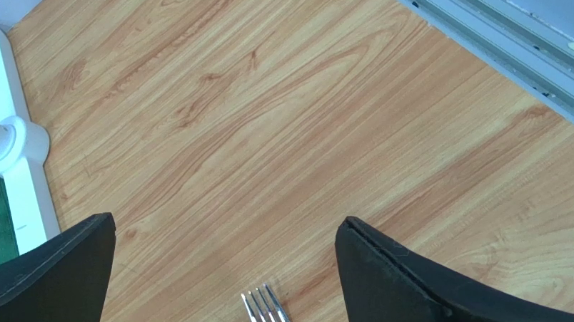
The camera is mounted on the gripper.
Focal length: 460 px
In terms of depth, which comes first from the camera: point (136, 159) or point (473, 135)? Point (473, 135)
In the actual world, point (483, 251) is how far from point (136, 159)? 0.255 metres
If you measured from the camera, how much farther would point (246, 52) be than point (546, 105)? 0.085 metres
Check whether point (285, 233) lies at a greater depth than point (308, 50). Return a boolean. False
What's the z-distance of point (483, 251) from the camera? 0.263 metres
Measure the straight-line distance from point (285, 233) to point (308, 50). 0.142 metres
